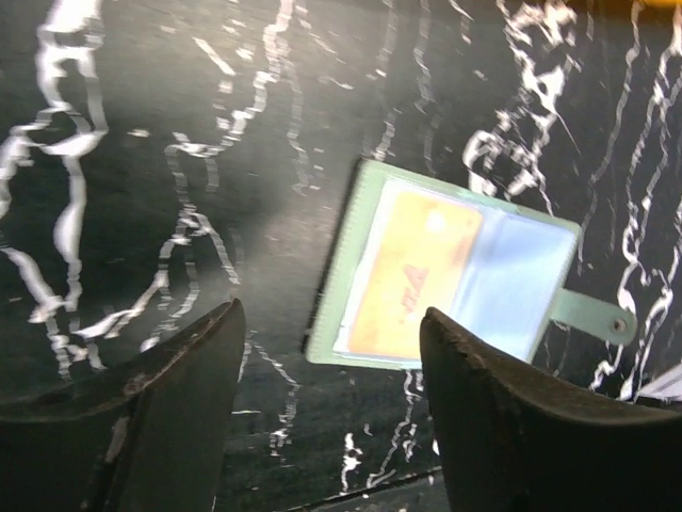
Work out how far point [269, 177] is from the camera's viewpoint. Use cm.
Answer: It's 20.2 cm away.
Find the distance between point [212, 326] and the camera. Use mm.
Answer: Depth: 123 mm.
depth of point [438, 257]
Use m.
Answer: Roughly 0.243 m.
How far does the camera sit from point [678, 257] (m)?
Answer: Roughly 0.340 m.
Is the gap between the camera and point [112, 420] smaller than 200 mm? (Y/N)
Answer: Y.
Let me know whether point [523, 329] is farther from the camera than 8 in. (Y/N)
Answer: Y.
